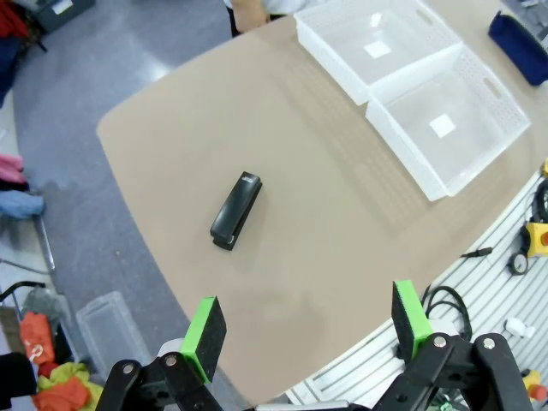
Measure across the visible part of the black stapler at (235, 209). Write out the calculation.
True span ≈ 3.8 cm
Edges: (223, 204), (247, 215)
Span in pixels = √((247 - 223)² + (215 - 204)²) = 26 px
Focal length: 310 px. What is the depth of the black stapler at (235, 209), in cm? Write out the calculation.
Distance from the camera = focal length × true span / span in pixels = 310 × 3.8 / 26 = 45.3 cm
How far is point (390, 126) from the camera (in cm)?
46.6
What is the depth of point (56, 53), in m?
1.787
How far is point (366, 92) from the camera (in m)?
0.468
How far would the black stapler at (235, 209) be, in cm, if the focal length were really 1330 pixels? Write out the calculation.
Distance from the camera = focal length × true span / span in pixels = 1330 × 3.8 / 26 = 194.4 cm
